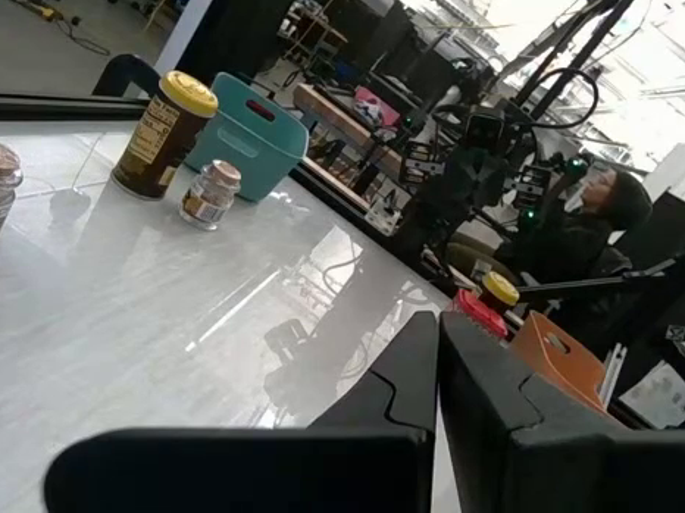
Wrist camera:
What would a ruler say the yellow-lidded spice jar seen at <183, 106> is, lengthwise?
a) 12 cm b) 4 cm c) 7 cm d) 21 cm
a)

